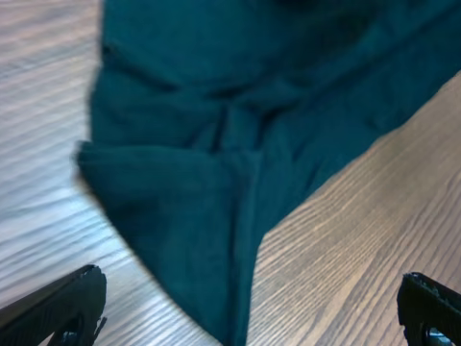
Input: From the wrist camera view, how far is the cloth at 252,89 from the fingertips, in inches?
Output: 8.0 in
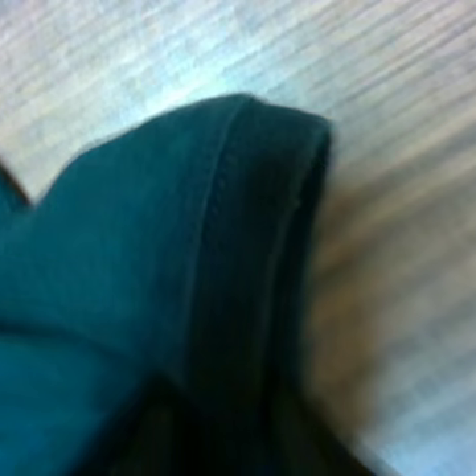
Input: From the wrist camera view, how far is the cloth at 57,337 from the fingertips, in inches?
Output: 1.5 in
